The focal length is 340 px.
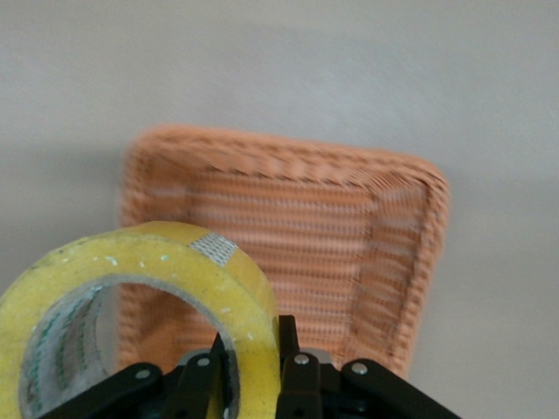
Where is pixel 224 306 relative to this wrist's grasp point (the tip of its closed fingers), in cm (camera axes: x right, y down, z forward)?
(-0.9, -2.6, -4.7)

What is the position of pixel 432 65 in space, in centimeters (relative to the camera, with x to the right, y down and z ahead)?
(13.1, -12.7, 29.2)

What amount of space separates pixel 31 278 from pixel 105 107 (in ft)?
0.697

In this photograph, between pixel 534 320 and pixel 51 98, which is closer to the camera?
pixel 51 98

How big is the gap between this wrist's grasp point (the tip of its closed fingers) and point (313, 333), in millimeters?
191

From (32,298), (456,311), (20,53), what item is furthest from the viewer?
(456,311)

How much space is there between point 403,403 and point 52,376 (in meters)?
0.128

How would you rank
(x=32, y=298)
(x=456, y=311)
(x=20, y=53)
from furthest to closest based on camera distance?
(x=456, y=311) > (x=20, y=53) > (x=32, y=298)

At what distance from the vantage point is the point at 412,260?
0.899ft

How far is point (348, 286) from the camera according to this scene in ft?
1.083

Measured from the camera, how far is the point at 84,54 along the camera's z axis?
10.67 inches

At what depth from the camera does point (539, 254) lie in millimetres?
339

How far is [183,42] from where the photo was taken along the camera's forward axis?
27.4 centimetres

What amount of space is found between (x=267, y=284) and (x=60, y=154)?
0.239m

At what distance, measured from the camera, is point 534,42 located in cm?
29.3

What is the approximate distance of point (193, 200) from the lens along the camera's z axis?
301mm

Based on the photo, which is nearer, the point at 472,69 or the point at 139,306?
the point at 139,306

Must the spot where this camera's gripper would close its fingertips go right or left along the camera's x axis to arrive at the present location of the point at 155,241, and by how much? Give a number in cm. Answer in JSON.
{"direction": "left", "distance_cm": 3.2}

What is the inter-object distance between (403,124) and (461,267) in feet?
0.512

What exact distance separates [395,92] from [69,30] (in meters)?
0.273

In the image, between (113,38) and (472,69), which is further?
(472,69)

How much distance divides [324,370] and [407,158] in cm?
18.2

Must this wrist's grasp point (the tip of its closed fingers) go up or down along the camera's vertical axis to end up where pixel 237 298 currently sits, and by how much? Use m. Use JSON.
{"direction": "up", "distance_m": 0.029}

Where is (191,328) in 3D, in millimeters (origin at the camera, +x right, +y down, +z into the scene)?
(-88, 115, 329)

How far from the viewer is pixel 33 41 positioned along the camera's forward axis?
267 millimetres

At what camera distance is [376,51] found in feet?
0.939

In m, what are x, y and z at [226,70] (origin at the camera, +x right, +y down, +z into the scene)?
(-0.046, -0.118, 0.281)
